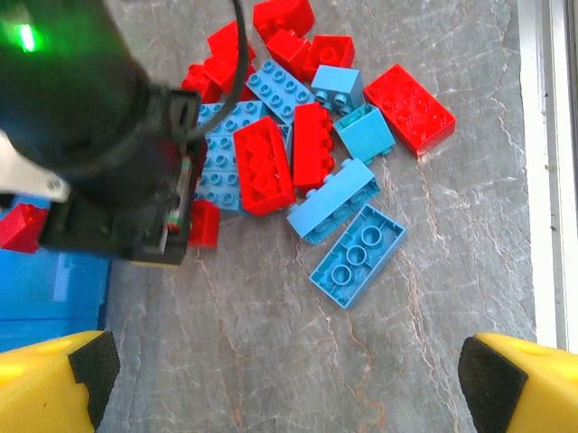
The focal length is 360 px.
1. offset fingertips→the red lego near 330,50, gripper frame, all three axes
0.031m to the right, 0.069m up and 0.240m forward from the fingertips.
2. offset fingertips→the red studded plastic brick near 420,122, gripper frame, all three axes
0.089m to the right, 0.025m up and 0.178m forward from the fingertips.
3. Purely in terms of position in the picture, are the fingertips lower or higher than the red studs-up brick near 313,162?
In the picture, the fingertips appear lower than the red studs-up brick near 313,162.
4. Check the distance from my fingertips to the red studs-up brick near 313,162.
That's about 0.172m.
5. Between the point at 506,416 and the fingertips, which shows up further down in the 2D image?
In the 2D image, the point at 506,416 appears further down.
